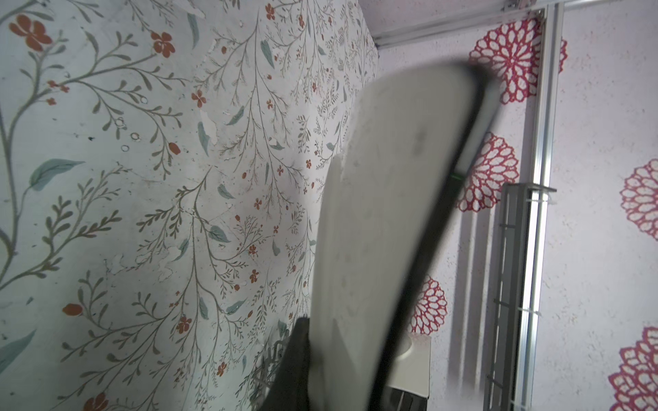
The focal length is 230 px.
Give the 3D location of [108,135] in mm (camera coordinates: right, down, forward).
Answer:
(-163, -45, 172)

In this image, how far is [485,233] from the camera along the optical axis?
599 mm

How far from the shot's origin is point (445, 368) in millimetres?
617

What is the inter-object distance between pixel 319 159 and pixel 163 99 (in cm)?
28.1

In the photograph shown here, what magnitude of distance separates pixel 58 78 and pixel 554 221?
813 millimetres

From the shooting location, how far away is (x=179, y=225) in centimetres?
22.3

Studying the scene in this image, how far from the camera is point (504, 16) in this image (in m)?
0.596

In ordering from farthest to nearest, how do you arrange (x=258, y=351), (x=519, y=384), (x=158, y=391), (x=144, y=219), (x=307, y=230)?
(x=519, y=384), (x=307, y=230), (x=258, y=351), (x=158, y=391), (x=144, y=219)

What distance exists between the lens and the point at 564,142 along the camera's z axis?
0.536m

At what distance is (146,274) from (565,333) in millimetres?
790

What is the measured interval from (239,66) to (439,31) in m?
0.665

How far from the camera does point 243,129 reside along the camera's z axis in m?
0.282

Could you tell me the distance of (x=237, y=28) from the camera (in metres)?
0.262

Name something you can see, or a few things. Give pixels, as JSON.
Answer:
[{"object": "large white dark-rimmed square plate", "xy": [385, 213]}]

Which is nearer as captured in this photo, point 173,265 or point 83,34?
point 83,34

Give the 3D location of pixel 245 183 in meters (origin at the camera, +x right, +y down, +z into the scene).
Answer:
(-0.102, -0.019, 0.291)

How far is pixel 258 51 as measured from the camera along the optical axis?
0.959 feet

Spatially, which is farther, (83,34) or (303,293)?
(303,293)
